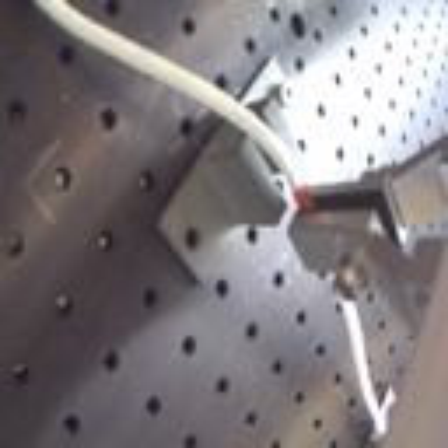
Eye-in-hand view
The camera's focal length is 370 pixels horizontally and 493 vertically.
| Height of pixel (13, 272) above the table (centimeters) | 0.0 |
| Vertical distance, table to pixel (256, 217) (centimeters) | 1.9 |
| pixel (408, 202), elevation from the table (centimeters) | 8.0 |
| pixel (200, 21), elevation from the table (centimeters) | 0.0 |
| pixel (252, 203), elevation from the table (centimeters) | 2.1 |
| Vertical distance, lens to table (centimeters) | 13.4 |
